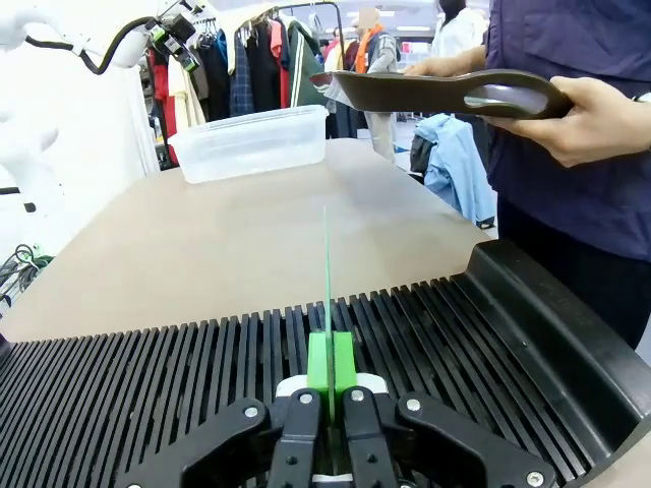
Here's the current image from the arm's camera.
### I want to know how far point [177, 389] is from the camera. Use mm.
In this image, the depth of point [177, 389] is roughly 206 mm.

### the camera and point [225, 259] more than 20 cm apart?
yes

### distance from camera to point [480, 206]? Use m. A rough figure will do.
In this image, the depth of point [480, 206] is roughly 1.89 m.

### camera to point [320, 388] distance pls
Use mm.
The range from the camera to point [320, 388] is 114 mm.

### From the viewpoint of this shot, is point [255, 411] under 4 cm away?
no

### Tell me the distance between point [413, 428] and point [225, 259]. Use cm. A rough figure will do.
In the real scene, point [413, 428] and point [225, 259] are separated by 32 cm, point to point.

